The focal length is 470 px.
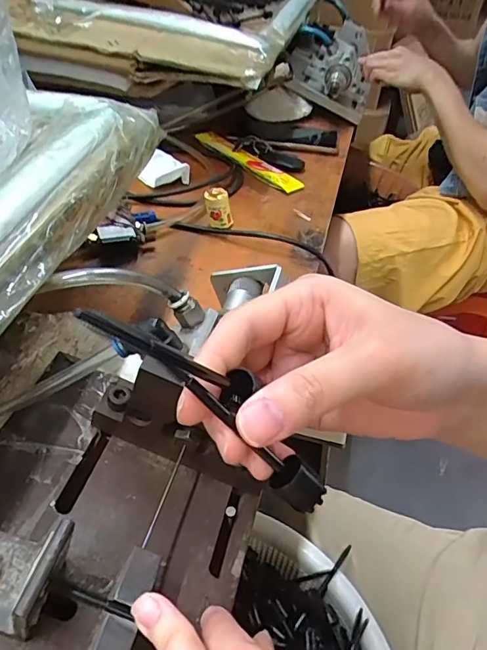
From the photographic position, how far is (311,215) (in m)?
0.562

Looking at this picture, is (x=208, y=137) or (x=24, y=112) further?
(x=208, y=137)

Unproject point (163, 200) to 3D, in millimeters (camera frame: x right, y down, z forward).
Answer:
(-95, -148, 565)

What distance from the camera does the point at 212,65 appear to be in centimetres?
58.1

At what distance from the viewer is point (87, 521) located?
0.239 m

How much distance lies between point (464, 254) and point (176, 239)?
485mm

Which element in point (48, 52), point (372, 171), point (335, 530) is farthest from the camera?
point (372, 171)

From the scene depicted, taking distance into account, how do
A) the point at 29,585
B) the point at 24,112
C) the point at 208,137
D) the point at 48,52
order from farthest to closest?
the point at 208,137 > the point at 48,52 > the point at 24,112 > the point at 29,585

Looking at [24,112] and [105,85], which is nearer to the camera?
[24,112]

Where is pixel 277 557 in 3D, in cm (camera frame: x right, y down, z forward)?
(3.4, 22.8, 46.6)

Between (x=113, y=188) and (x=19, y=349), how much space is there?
12.2 cm

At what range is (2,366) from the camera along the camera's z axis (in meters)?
0.303

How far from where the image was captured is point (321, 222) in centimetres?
55.1

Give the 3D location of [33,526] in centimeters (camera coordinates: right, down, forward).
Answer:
(-10.2, 9.7, 23.0)

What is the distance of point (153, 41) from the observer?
1.904 feet

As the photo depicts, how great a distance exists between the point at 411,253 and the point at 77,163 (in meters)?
0.556

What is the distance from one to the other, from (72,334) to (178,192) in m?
0.301

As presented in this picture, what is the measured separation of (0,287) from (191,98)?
580 mm

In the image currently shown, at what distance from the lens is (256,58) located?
60.0 centimetres

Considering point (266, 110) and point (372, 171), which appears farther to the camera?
point (372, 171)

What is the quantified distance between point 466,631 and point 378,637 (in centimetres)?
7.1

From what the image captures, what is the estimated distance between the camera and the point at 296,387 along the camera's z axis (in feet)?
0.536

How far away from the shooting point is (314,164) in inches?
26.61
